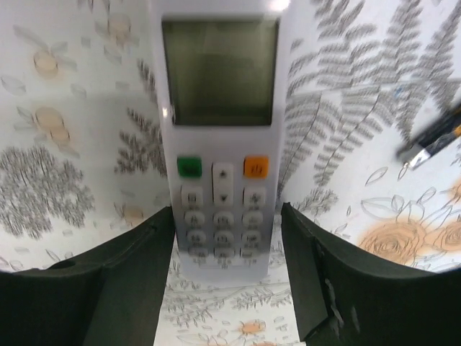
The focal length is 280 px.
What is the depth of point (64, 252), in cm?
16.5
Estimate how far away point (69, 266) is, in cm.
7.2
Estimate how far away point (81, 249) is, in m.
0.16
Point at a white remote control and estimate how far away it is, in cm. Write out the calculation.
Pixel: (221, 50)
Edges: (163, 142), (282, 142)
Size in the image = 282 - 163 = 119 px
Real size ≈ 4.8 cm
Depth = focal length × real size / size in the image = 280 × 4.8 / 119 = 11.3 cm
